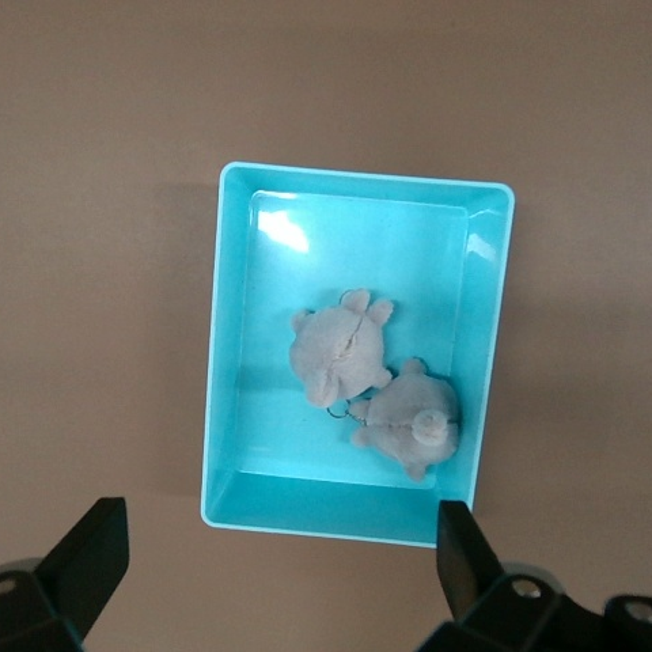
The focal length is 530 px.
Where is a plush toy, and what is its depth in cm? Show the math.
Position in the image: (336, 352)
Opposite edges: (292, 366), (380, 333)
Span in pixels = sqrt((380 - 292)^2 + (366 - 333)^2) = 94 px
True span: about 9.1 cm
Distance = focal length * true span / span in pixels = 530 * 9.1 / 94 = 51.3 cm
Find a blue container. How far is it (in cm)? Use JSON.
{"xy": [306, 237], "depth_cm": 53.5}
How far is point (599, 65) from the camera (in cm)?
50.3
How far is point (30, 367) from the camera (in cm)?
56.2
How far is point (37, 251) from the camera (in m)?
0.544
